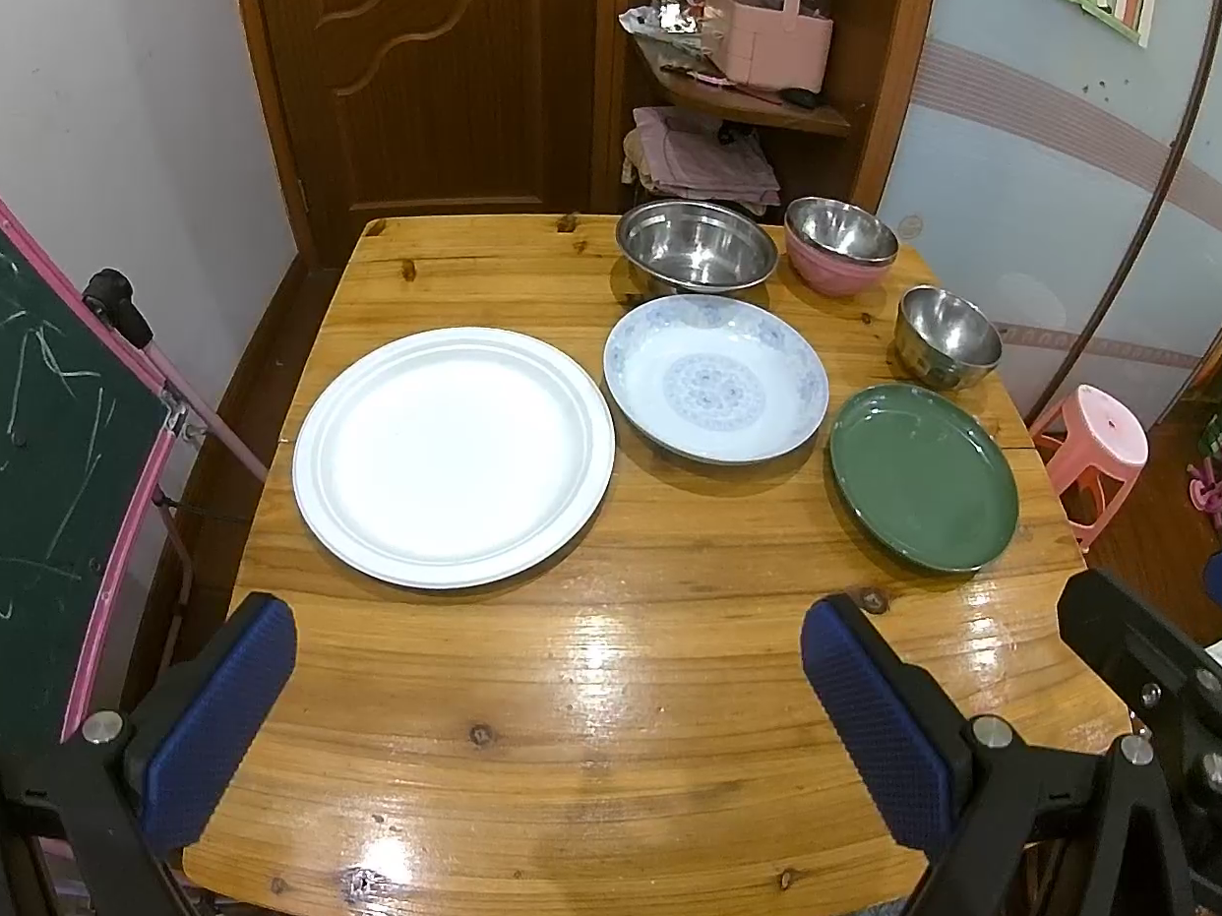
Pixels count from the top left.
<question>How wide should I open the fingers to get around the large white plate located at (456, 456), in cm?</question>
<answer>Approx. 23 cm.</answer>
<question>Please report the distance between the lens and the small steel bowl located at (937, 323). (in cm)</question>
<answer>Approx. 48 cm.</answer>
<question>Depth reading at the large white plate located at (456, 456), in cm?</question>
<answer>Approx. 43 cm.</answer>
